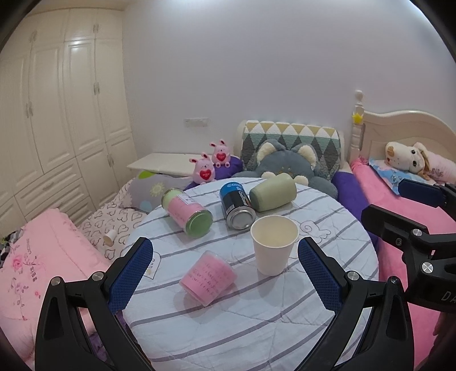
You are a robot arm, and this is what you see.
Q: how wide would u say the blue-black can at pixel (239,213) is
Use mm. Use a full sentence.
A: In reality, the blue-black can at pixel (239,213) is 61 millimetres wide.
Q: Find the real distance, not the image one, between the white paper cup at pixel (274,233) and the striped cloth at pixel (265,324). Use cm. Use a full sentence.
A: The white paper cup at pixel (274,233) and the striped cloth at pixel (265,324) sit about 14.9 centimetres from each other.
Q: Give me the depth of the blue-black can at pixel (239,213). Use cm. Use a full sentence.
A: The depth of the blue-black can at pixel (239,213) is 35.1 centimetres.
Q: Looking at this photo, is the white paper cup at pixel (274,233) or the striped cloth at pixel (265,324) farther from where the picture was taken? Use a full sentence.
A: Between the striped cloth at pixel (265,324) and the white paper cup at pixel (274,233), the one that lies farther from the camera is the white paper cup.
